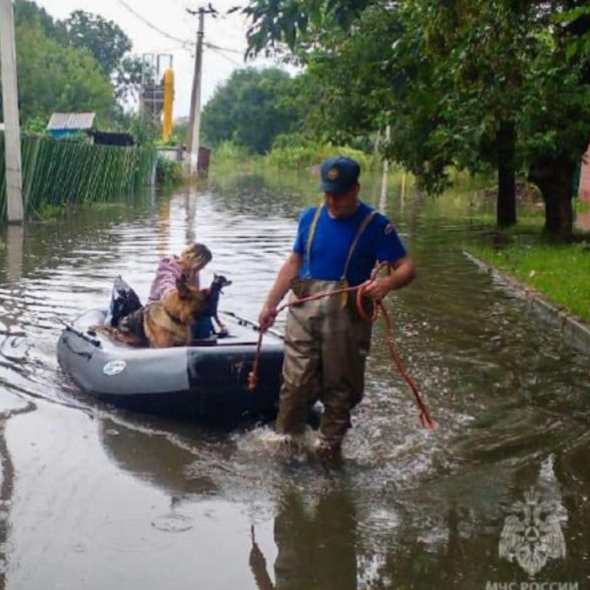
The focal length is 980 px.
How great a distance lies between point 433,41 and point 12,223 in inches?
499

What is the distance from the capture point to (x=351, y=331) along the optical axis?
5.82 meters

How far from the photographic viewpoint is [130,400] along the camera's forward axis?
22.8 feet

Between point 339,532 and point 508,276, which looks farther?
point 508,276

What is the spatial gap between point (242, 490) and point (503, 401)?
283 centimetres

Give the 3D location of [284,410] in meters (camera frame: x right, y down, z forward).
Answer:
(-0.06, 0.72, 6.11)

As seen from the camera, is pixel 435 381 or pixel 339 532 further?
pixel 435 381

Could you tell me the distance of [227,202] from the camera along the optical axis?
32.4m

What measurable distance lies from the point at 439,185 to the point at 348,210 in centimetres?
1507

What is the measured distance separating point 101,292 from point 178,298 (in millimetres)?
5393

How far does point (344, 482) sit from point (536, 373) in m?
3.36

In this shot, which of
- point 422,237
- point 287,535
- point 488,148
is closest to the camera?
point 287,535

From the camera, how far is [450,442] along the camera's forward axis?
259 inches

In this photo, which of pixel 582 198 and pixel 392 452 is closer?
pixel 392 452

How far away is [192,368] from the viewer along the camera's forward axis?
6.59 meters

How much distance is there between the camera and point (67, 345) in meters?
7.99

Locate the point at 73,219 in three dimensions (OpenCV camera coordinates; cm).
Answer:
(-517, -177, 2276)

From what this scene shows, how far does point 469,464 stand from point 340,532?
4.63 ft

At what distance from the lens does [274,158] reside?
77956mm

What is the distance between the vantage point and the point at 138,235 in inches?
782

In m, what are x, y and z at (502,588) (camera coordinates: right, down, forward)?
(0.91, 1.29, 4.32)

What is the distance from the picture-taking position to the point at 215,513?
204 inches

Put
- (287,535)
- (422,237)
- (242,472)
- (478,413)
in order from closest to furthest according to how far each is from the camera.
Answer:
1. (287,535)
2. (242,472)
3. (478,413)
4. (422,237)
